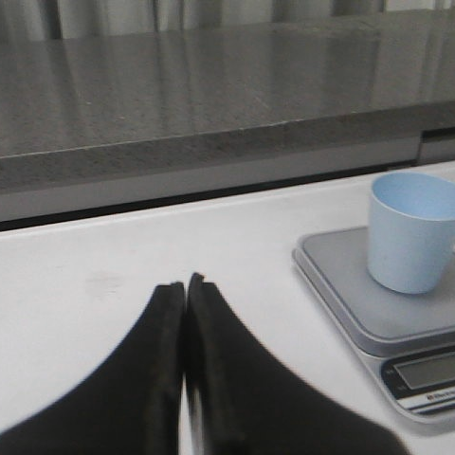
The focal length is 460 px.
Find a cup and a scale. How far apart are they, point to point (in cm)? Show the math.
Cup: pixel (435, 210), depth ≈ 39.6 cm
Scale: pixel (421, 345), depth ≈ 36.3 cm
Offset across the image ≈ 10.8 cm
Depth offset = 39.6 − 36.3 = 3.3 cm
Distance = √(offset across the image² + depth offset²) = √(10.8² + 3.3²) = 11.3 cm
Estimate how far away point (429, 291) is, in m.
0.40
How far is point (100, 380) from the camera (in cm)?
7.4
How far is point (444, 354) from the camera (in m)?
0.36
